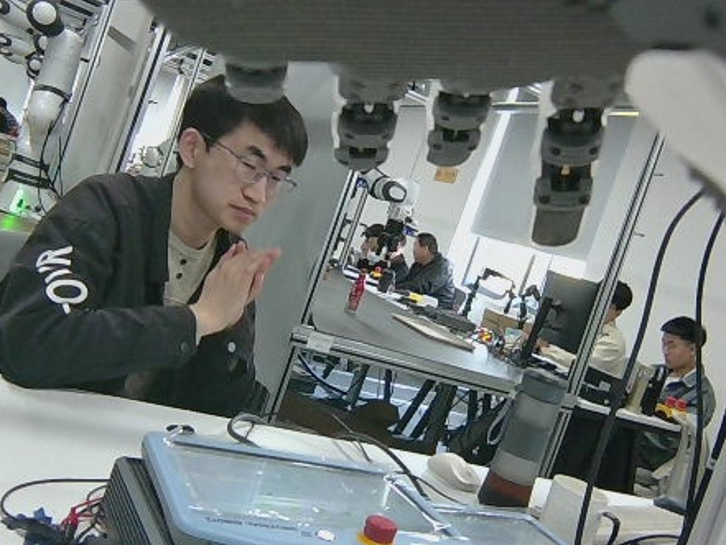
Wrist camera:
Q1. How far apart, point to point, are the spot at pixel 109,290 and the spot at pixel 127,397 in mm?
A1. 166 mm

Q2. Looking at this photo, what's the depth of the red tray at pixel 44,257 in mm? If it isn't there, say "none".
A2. none

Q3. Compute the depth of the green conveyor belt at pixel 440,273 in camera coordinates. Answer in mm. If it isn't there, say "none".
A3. none

